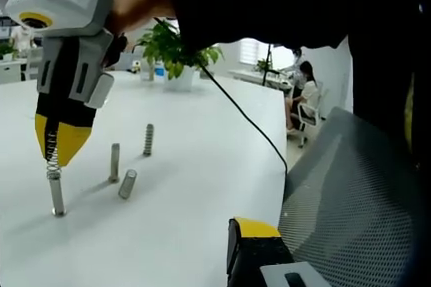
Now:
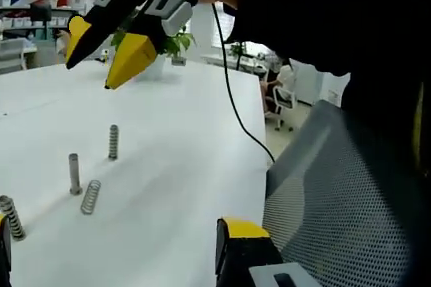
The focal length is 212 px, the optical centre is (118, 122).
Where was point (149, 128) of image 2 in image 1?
[179, 133]
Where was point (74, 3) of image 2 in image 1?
hidden
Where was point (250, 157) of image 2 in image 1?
[271, 162]
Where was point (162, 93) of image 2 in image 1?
[191, 103]
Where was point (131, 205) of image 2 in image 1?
[163, 194]
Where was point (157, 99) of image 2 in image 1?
[186, 108]
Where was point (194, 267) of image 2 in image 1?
[218, 248]
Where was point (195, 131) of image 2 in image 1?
[221, 137]
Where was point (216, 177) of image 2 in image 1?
[239, 176]
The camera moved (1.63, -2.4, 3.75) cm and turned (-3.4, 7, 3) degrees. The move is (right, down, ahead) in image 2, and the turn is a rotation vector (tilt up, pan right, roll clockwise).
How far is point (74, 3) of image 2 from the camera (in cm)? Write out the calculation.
Same point in image 1: hidden, so can't triangulate
Depth by eye ~ 596.5 cm
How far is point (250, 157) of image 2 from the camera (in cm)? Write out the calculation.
Same point in image 1: (271, 162)
Lens distortion: too large to triangulate
Depth by eye ~ 35.4 cm
